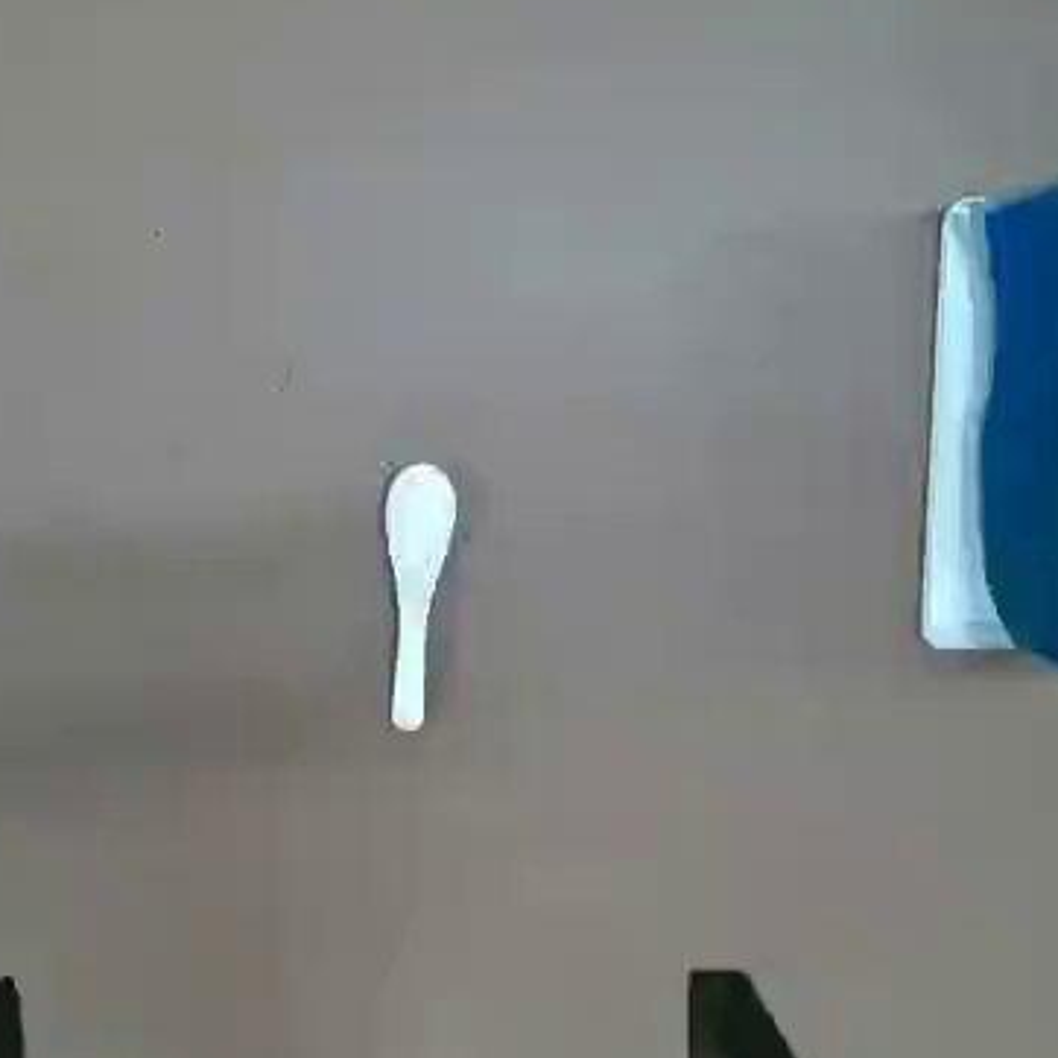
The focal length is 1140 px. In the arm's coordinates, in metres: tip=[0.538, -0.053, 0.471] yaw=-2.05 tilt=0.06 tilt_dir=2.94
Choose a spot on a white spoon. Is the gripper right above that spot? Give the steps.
White spoon: pixel (419, 504)
Where the gripper would land: (401, 544)
Gap right in the picture ≈ 0.010 m
Gap up in the picture ≈ 0.021 m
Picture right, in the arm's axes = (cos(yaw), sin(yaw)) = (cos(-2.05), sin(-2.05)) = (-0.461, -0.887)
Picture up, in the arm's axes = (-sin(yaw), cos(yaw)) = (0.887, -0.461)
Move = gap right * picture right + gap up * picture up = 0.010 * (-0.461, -0.887) + 0.021 * (0.887, -0.461) = (0.014, -0.019) m
New position = tip + move = (0.538, -0.053) + (0.014, -0.019) = (0.552, -0.072) m
Length of the move = sqrt(0.014^2 + (-0.019)^2) = 0.024 m
Lined up (within 0.02 m)? 0.024 >= 0.02, so no
